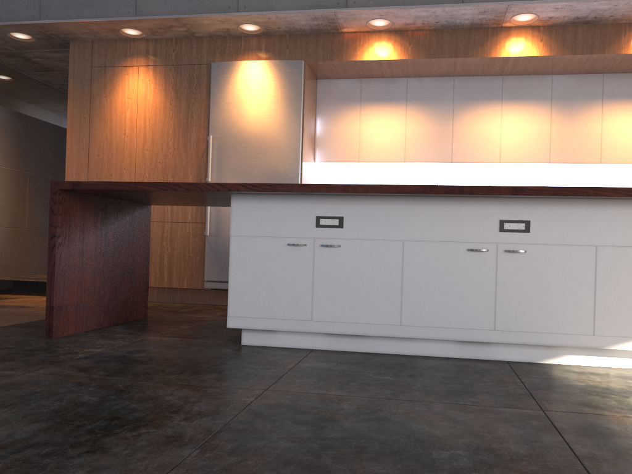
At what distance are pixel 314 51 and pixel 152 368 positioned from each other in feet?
12.4

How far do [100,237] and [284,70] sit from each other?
255 centimetres

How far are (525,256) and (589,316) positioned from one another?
462 mm

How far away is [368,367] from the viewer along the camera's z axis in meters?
2.78

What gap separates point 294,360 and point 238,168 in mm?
2974

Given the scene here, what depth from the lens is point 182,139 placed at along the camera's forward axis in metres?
5.57

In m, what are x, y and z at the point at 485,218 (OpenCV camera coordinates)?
(0.81, -0.17, 3.03)

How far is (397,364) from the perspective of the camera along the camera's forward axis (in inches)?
113

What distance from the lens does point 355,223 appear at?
315cm

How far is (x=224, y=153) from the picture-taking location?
17.9 ft

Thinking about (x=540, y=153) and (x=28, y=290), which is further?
(x=28, y=290)

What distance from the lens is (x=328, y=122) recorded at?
589 centimetres

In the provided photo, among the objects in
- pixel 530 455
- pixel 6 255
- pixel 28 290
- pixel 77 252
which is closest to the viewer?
pixel 530 455

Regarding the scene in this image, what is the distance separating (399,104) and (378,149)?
519mm

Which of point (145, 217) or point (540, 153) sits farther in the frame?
point (540, 153)

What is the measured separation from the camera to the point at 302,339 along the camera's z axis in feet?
10.7

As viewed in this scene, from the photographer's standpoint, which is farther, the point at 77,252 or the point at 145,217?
the point at 145,217

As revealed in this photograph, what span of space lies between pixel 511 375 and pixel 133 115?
466 cm

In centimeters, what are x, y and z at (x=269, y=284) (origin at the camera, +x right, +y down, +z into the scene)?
(-41, 21, 323)

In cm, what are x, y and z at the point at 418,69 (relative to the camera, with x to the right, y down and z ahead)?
(79, -180, 549)

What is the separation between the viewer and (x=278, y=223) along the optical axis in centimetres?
322

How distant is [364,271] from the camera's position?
124 inches

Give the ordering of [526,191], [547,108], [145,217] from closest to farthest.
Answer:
1. [526,191]
2. [145,217]
3. [547,108]
